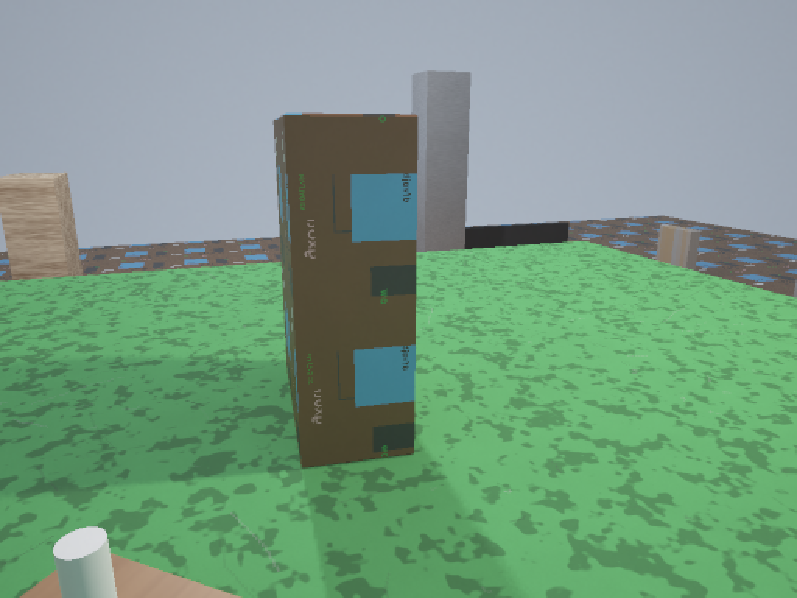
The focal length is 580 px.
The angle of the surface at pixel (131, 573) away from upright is 90°.
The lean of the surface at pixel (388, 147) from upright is 0°.
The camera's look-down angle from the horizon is 16°.
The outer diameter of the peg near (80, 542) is 0.8 centimetres.
